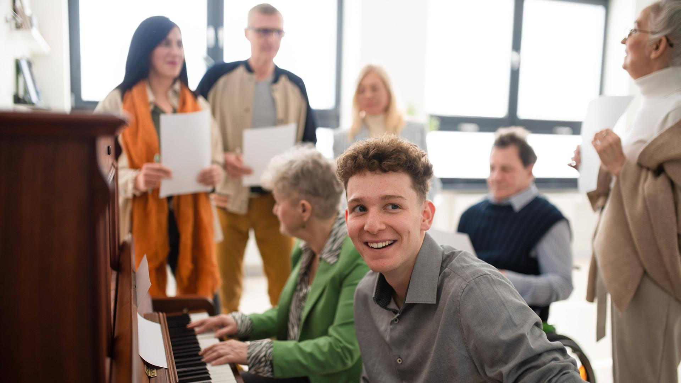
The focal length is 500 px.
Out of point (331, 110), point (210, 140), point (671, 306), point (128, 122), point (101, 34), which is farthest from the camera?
point (331, 110)

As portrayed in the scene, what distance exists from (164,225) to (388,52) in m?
3.49

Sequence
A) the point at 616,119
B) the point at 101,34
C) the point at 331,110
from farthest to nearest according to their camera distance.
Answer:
the point at 331,110 → the point at 101,34 → the point at 616,119

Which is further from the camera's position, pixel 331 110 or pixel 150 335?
pixel 331 110

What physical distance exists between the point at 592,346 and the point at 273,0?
3823mm

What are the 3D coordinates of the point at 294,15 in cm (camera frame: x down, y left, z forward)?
(-164, 43, 462)

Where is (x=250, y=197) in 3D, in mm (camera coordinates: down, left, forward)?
(32, 460, 2562)

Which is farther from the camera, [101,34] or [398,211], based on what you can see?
[101,34]

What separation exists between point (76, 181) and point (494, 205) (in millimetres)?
1933

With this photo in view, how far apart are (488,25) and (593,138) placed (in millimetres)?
4241

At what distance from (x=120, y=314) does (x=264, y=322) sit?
32.8 inches

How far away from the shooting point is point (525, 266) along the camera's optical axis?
2.04 m

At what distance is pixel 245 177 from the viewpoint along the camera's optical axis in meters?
2.44

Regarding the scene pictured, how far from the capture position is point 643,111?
1619mm

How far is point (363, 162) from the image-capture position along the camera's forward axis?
1.09m

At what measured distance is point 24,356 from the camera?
0.62m

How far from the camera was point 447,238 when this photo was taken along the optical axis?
6.21ft

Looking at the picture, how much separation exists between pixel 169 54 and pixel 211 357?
4.01 feet

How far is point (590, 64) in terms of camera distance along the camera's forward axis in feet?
19.6

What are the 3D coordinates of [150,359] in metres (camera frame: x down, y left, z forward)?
(0.35, 0.39, 1.03)

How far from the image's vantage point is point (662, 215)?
1479 mm

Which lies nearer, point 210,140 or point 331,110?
point 210,140

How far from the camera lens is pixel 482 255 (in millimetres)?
2180
